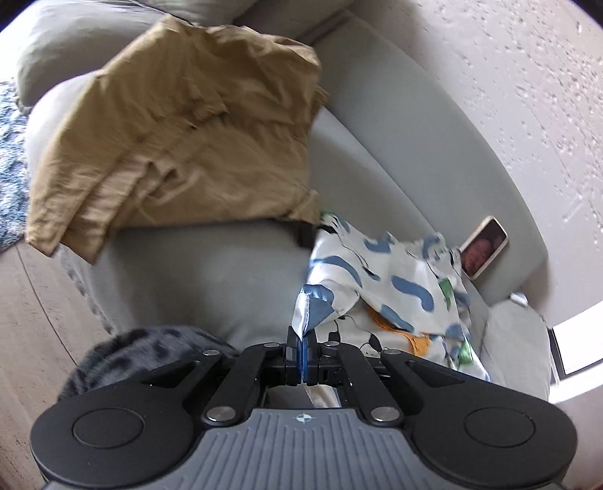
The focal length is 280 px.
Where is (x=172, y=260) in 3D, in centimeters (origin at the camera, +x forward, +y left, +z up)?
(19.9, 10.2, 0.3)

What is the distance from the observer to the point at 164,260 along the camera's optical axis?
0.640 feet

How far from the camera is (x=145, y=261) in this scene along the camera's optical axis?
0.188m

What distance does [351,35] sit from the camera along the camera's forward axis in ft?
1.923

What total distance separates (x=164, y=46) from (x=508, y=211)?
797 millimetres

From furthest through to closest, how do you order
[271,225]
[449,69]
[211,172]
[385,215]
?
[449,69] > [385,215] > [271,225] > [211,172]

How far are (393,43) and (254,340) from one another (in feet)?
2.944

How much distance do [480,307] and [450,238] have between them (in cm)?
19.5

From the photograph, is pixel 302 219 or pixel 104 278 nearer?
pixel 104 278

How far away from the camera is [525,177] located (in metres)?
0.606

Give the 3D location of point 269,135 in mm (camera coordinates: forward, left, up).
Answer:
(332, 46, 166)

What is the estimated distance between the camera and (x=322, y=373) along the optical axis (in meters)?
0.100

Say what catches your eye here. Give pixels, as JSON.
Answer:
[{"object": "printed cloth", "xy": [381, 279]}]

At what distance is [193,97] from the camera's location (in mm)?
245

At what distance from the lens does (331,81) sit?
64.0cm

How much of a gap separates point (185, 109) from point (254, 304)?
21.6 centimetres

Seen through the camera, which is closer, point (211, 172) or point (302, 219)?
point (211, 172)

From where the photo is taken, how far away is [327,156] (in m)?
0.452
